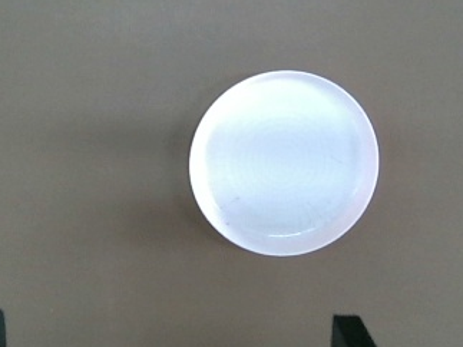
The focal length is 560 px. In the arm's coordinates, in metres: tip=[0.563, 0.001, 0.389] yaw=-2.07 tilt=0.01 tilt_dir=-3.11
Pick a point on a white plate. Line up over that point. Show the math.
White plate: pixel (284, 148)
Going straight down, the gripper lands at: (192, 138)
Offset right in the image ≈ 0.091 m
Offset up in the image ≈ -0.013 m
Image right, in the arm's axes = (cos(yaw), sin(yaw)) = (cos(-2.07), sin(-2.07)) = (-0.479, -0.878)
Image up, in the arm's axes = (-sin(yaw), cos(yaw)) = (0.878, -0.479)
Move = offset right × image right + offset up × image up = 0.091 × (-0.479, -0.878) + (-0.013) × (0.878, -0.479) = (-0.055, -0.074) m
Target = tip + move = (0.563, 0.001) + (-0.055, -0.074) = (0.508, -0.073) m
Distance to move = √((-0.055)² + (-0.074)²) = 0.092 m
Lined up before the move (within 0.02 m)? 0.092 ≥ 0.02, so no
